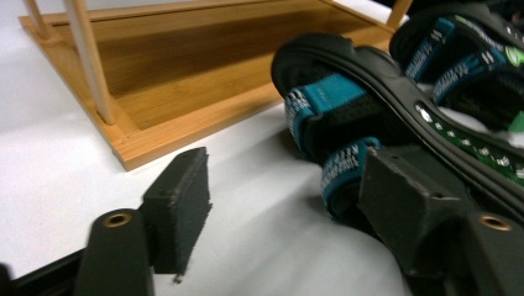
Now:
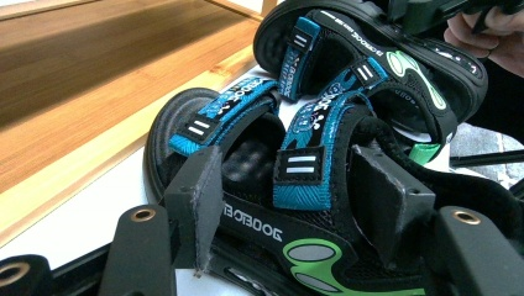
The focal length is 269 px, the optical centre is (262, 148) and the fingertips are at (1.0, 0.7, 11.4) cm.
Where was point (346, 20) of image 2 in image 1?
[476, 23]
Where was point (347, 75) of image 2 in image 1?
[472, 59]
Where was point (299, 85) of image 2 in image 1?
[425, 69]
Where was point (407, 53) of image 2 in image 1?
[521, 50]
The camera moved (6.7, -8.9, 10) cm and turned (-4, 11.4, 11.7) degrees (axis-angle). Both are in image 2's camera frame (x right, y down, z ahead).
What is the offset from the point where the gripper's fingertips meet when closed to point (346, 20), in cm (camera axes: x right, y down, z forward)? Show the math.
In image 1: (476, 23)
Lens distortion: small
Without the rotation = (476, 23) rotated by (4, -11.4, -11.7) degrees = (378, -17)
Disparity in y = -17 − 20 = -37 px
Pixels from centre = -17 − 148 = -165 px
Depth = (focal length × move down − pixels from centre × move ahead) / disparity = (269 × (-8.9) − (-165) × 10) / (-37) = (-2394.1 − (-1650)) / (-37) = -744.1 / (-37) = 20.1 cm
Right of the camera = (x − centre x) × depth / focal length = (346 − 262) × 20.1 / 269 = 6.3 cm
Down from the camera = (y − centre y) × depth / focal length = (20 − 148) × 20.1 / 269 = -9.6 cm
From the fingertips = (right, down, depth) − fingertips = (6.3, -9.6, 20.1) − (1.0, 0.7, 11.4) = (5.3, -10.3, 8.7) cm
Is that point where the fingertips would close? no
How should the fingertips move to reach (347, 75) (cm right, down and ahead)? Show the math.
In image 1: (472, 59)
Lens distortion: small
Without the rotation = (472, 59) rotated by (4, -11.4, -11.7) degrees = (380, 17)
Disparity in y = 17 − 75 = -58 px
Pixels from centre = 17 − 148 = -131 px
Depth = (focal length × move down − pixels from centre × move ahead) / disparity = (269 × (-8.9) − (-131) × 10) / (-58) = (-2394.1 − (-1310)) / (-58) = -1084.1 / (-58) = 18.7 cm
Right of the camera = (x − centre x) × depth / focal length = (347 − 262) × 18.7 / 269 = 5.9 cm
Down from the camera = (y − centre y) × depth / focal length = (75 − 148) × 18.7 / 269 = -5.1 cm
From the fingertips = (right, down, depth) − fingertips = (5.9, -5.1, 18.7) − (1.0, 0.7, 11.4) = (4.9, -5.8, 7.3) cm
Is that point where the fingertips would close? no
